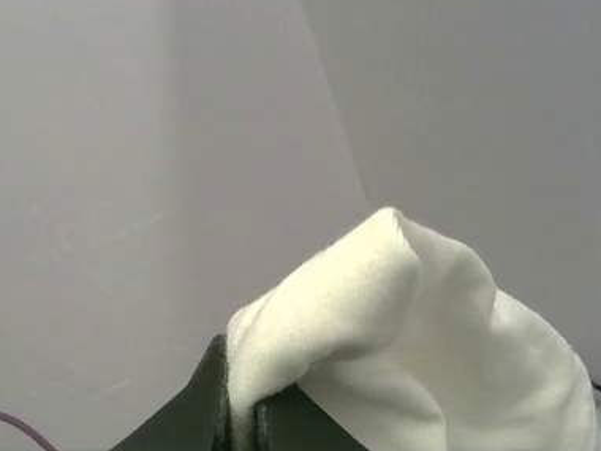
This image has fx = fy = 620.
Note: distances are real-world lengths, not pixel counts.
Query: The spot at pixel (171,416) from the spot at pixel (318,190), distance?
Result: 83.9 cm
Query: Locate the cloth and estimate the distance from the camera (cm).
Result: (426,356), 14.4 cm
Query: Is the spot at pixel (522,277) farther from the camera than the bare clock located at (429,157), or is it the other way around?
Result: Bare clock not visible
